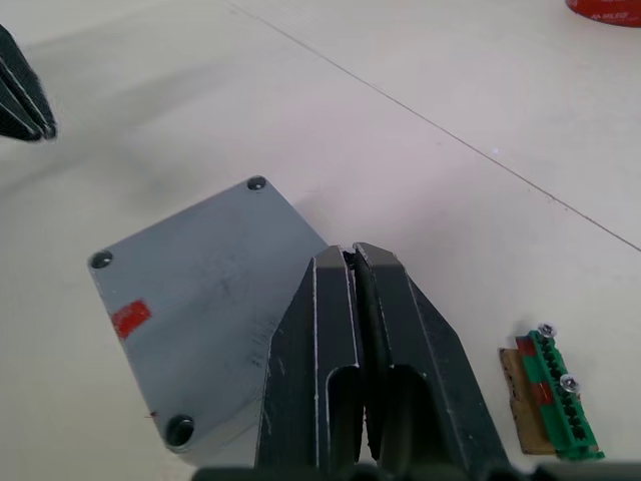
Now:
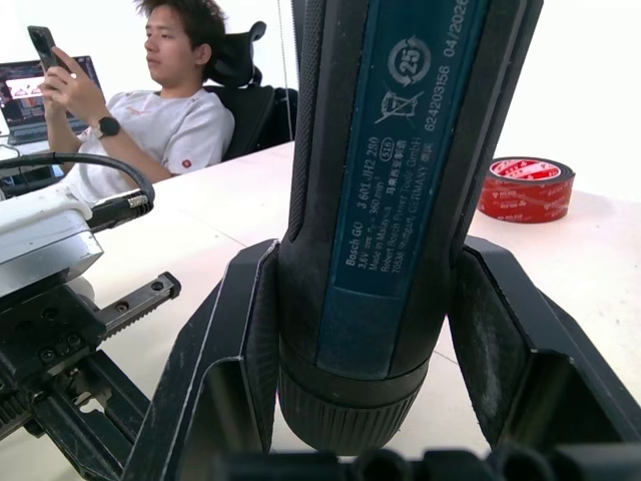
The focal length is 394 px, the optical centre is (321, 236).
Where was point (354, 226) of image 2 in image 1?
moved
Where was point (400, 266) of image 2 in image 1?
moved
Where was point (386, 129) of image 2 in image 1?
moved
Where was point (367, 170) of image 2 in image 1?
moved
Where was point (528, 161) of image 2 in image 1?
out of view
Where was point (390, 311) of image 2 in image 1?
moved
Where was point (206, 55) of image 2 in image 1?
out of view
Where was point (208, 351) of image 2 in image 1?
on the gripper
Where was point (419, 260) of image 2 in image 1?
moved
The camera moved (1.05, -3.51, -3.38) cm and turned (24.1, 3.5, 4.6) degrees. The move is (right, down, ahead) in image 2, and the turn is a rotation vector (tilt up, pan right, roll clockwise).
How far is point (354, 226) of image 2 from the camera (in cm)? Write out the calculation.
Match in image 1: it moved, so can't triangulate
Estimated depth ≈ 6.7 cm
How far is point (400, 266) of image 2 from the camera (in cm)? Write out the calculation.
Match in image 1: it moved, so can't triangulate
Estimated depth ≈ 7.0 cm
